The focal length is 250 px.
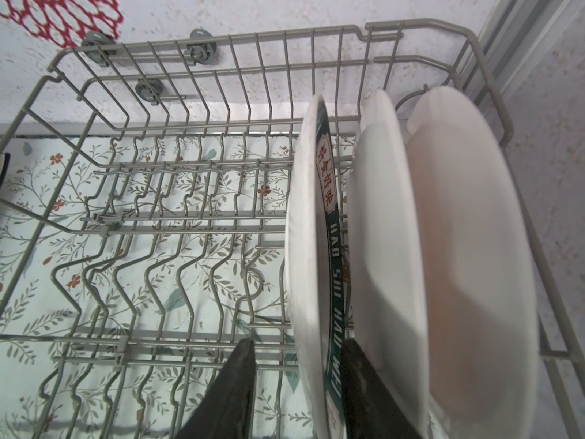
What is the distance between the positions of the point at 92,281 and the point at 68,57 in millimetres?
267

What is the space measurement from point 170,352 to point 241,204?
149 millimetres

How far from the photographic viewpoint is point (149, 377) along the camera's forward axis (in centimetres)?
22.3

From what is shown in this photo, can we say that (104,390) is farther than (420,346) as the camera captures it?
Yes

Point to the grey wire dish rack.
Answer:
(420,23)

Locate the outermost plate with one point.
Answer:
(306, 228)

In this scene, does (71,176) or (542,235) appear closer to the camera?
(542,235)

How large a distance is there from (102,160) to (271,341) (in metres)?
0.314

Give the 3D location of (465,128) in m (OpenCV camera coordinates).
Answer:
(0.062, -0.030, 0.086)

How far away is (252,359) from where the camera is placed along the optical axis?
0.092m

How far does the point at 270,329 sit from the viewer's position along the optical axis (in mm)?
227

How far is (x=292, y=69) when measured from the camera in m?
0.285

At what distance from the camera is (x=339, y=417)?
0.092 meters

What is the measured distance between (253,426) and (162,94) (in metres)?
0.363

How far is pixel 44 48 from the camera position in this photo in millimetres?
305

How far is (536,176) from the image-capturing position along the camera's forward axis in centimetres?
21.7

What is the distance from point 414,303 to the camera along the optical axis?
0.068m

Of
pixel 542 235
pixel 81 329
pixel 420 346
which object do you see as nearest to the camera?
pixel 420 346

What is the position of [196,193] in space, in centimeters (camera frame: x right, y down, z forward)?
(-11.4, -2.9, 29.3)
